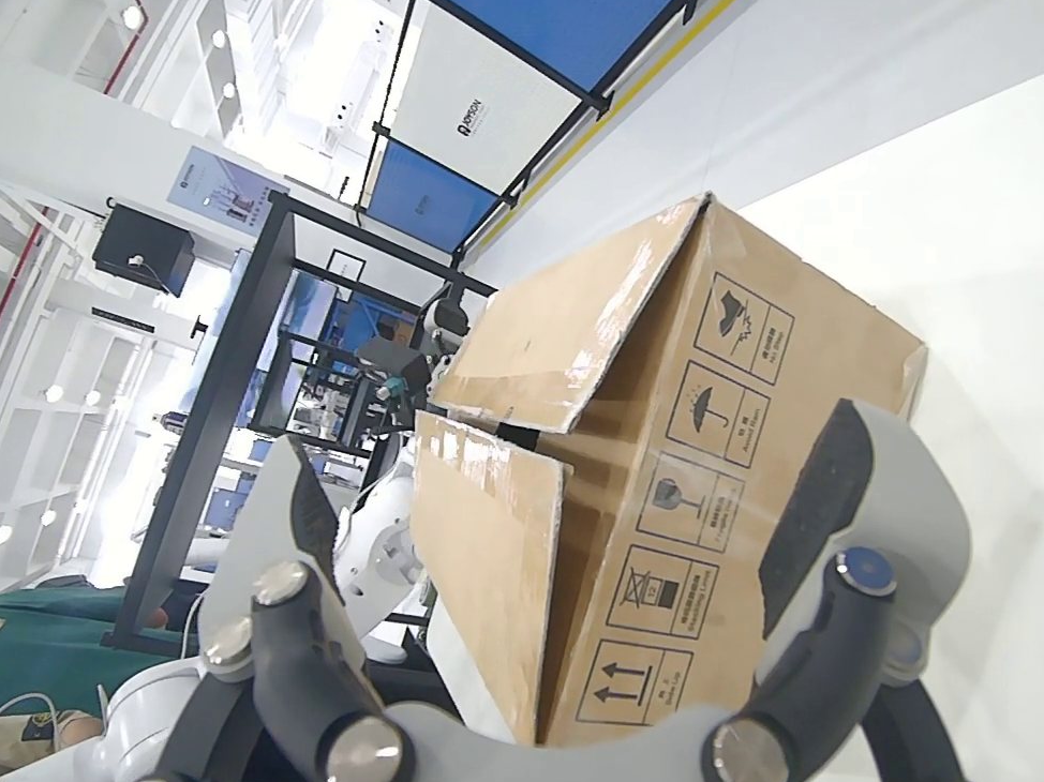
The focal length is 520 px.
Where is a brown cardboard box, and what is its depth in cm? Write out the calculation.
Location: (681, 361)
Edge pixels: (498, 707), (764, 234)
Span in pixels = √((764 - 498)² + (707 - 234)²) = 543 px
Actual span ≈ 23.5 cm
Distance from the camera = focal length · actual span / span in pixels = 520 · 23.5 / 543 = 22.5 cm
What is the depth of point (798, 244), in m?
0.396
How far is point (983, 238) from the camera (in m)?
0.276
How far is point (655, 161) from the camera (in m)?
2.239
